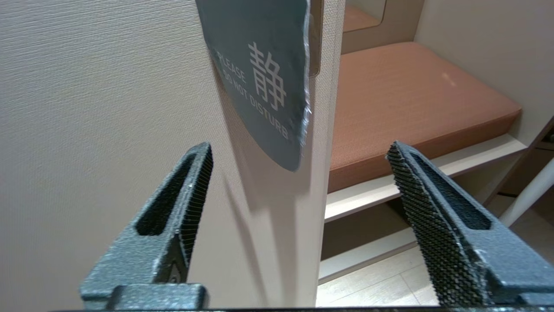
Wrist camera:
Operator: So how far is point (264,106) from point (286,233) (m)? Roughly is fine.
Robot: 0.29 metres
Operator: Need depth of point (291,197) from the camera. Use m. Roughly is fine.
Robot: 0.35 metres
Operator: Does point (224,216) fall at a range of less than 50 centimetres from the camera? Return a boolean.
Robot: true
